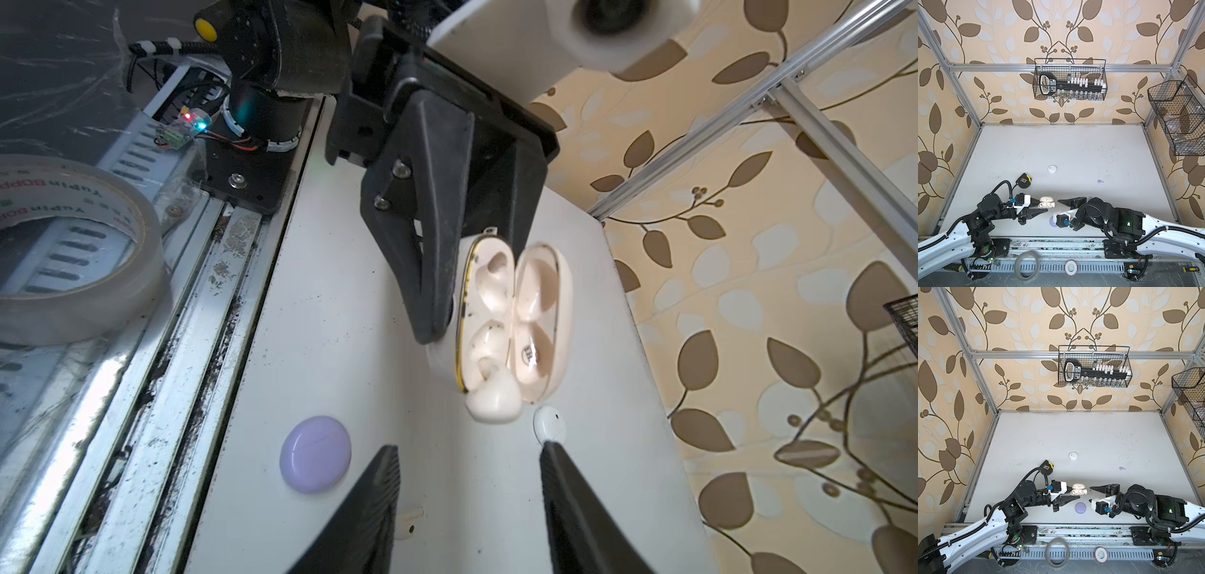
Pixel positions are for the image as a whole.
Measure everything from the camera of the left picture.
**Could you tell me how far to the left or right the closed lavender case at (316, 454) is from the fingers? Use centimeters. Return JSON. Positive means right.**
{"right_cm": -11.3}

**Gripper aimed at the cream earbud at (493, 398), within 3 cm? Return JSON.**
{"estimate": true}

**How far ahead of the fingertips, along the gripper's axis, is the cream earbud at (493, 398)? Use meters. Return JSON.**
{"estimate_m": 0.012}

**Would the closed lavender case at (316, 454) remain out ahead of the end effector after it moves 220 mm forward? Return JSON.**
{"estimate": false}

